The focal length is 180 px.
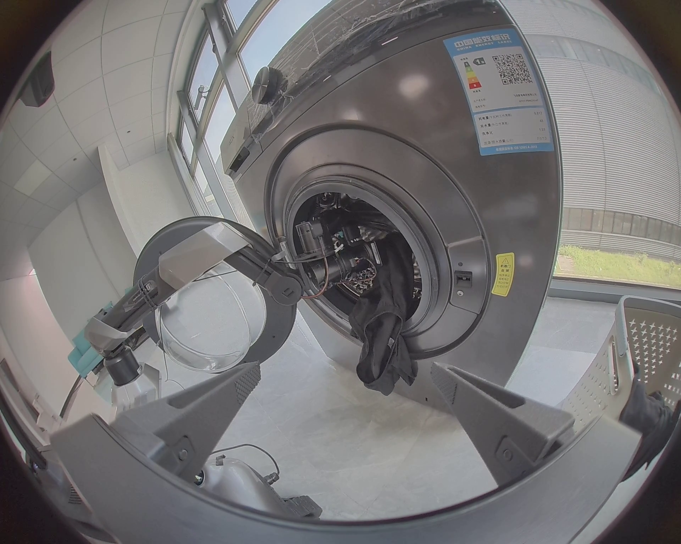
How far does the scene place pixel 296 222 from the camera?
0.355 meters

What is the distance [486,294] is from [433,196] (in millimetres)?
130

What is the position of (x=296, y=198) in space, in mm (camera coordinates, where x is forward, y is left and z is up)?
(305, 78, 128)

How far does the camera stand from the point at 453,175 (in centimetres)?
14.3

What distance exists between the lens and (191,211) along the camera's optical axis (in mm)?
2862

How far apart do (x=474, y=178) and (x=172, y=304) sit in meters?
0.590

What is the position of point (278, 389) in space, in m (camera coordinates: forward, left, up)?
(0.658, 0.261, -0.485)

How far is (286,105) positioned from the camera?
18.9cm

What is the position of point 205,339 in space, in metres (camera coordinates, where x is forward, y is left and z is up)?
(0.382, 0.341, -0.171)

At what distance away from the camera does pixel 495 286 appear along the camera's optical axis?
16.8 cm

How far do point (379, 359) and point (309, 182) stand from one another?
0.337 meters

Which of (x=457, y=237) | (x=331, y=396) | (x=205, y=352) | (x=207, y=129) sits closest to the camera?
(x=457, y=237)

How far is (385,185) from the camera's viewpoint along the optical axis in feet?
0.656

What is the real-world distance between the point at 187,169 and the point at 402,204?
4183 millimetres

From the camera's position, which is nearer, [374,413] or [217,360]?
[217,360]

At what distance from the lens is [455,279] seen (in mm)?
205

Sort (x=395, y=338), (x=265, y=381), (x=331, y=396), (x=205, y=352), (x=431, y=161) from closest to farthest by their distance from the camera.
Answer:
(x=431, y=161), (x=395, y=338), (x=205, y=352), (x=331, y=396), (x=265, y=381)

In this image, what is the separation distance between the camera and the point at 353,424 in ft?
1.517

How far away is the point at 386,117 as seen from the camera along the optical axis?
14.5cm

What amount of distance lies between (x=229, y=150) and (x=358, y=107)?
13.63 inches

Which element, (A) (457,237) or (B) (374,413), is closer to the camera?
(A) (457,237)

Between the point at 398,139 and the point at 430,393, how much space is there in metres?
0.517

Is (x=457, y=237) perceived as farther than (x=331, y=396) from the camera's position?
No
